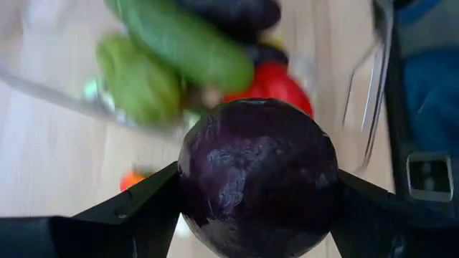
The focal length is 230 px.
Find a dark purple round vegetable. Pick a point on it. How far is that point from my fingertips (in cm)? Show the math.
Where the fingertips would meet: pixel (253, 172), depth ≈ 11.0 cm
Dark purple round vegetable: pixel (259, 163), depth ≈ 7.3 cm
Ahead = object depth − fingertip depth = 7.3 − 11.0 = -3.7 cm
Right of the fingertips ≈ -0.1 cm
Down from the fingertips ≈ -0.9 cm
Straight-line distance = √(ahead² + right² + down²) = √((-3.7)² + (-0.1)² + (-0.9)²) = 3.8 cm
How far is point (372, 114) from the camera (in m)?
0.275
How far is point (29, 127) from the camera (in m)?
0.224
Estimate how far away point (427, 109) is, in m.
0.274
